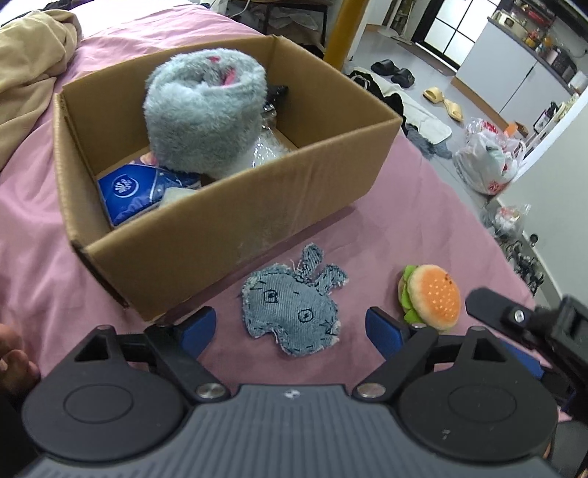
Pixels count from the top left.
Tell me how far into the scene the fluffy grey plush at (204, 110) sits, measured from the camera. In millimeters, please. 125 mm
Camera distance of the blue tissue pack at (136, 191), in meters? 0.164 m
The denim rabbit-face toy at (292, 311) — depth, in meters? 0.159 m
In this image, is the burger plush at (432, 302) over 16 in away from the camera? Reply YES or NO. NO
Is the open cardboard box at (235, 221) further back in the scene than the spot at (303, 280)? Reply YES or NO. NO
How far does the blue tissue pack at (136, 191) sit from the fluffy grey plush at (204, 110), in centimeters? 7.9 cm
